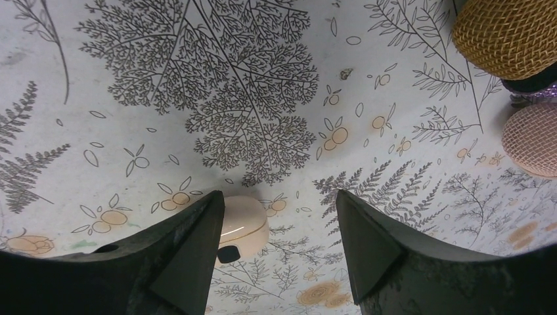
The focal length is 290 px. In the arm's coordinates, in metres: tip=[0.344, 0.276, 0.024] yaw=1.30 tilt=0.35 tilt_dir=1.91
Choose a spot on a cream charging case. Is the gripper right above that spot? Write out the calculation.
Cream charging case: pixel (244, 234)
Going straight down, the gripper lands at: (270, 171)
Gap right in the picture ≈ -0.021 m
Gap up in the picture ≈ -0.017 m
Picture right, in the arm's axes = (cos(yaw), sin(yaw)) = (cos(1.30), sin(1.30)) = (0.267, 0.964)
Picture up, in the arm's axes = (-sin(yaw), cos(yaw)) = (-0.964, 0.267)
Move = gap right × picture right + gap up × picture up = -0.021 × (0.267, 0.964) + (-0.017) × (-0.964, 0.267) = (0.011, -0.025) m
Goal = tip + move = (0.344, 0.276) + (0.011, -0.025) = (0.355, 0.251) m
Distance to move = √(0.011² + (-0.025)²) = 0.027 m
Lined up (within 0.02 m)? 0.027 ≥ 0.02, so no
